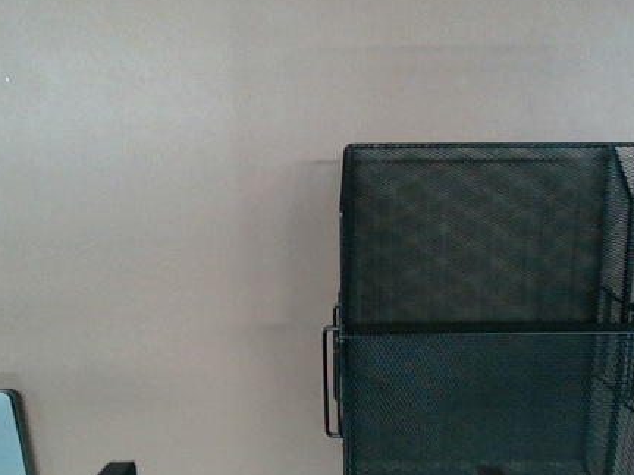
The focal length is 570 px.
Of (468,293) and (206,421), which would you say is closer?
(468,293)

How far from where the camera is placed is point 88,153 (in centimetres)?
55.6

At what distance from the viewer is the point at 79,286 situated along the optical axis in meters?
0.574

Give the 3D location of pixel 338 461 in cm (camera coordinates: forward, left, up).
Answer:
(57.9, -2.2, -23.4)

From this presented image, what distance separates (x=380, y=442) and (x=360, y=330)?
0.719 ft

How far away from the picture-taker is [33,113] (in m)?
0.555

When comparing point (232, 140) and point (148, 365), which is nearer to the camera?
point (232, 140)

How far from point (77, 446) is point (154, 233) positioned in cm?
24.7

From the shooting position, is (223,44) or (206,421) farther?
(206,421)

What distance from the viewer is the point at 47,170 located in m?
0.561

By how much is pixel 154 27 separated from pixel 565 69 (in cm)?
37.6

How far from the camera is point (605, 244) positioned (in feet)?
1.699

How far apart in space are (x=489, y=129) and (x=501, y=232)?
9.6 cm

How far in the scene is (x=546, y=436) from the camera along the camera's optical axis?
1.811 feet

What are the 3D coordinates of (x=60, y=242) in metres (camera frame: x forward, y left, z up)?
(0.569, 0.250, -0.006)

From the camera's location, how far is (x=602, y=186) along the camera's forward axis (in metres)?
0.517

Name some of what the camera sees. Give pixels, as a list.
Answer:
- mesh basket (507, 361)

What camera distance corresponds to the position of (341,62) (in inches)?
20.76
